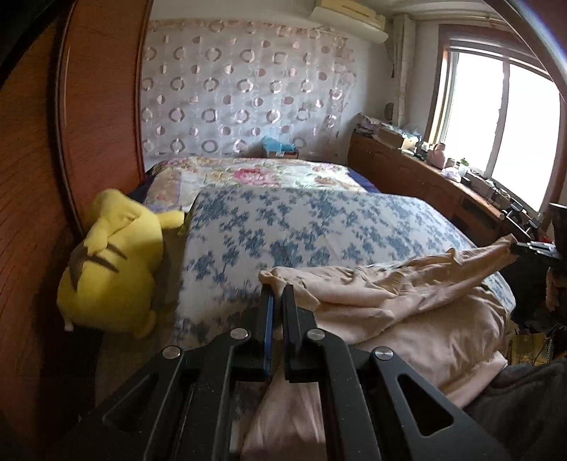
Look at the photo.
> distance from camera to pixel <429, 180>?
about 1364 mm
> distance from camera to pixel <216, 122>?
about 1821 mm
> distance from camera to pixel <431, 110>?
about 1477 mm
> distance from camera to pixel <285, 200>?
about 443 mm
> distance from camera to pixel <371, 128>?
about 1941 mm
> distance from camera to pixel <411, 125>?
about 1768 mm
